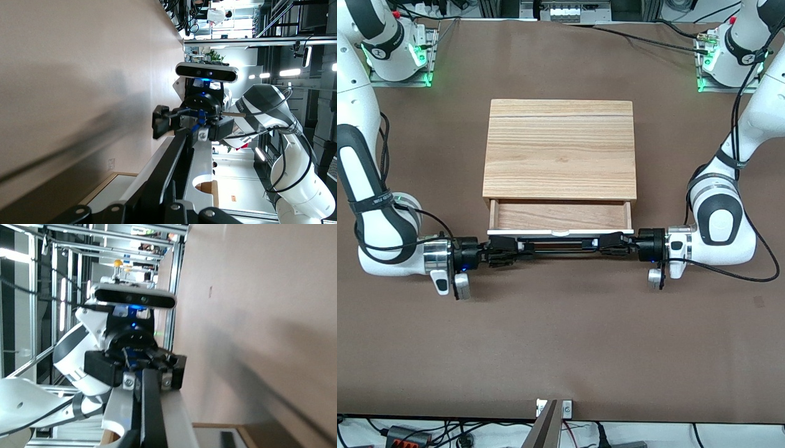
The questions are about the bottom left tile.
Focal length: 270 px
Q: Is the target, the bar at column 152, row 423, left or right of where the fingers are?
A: left
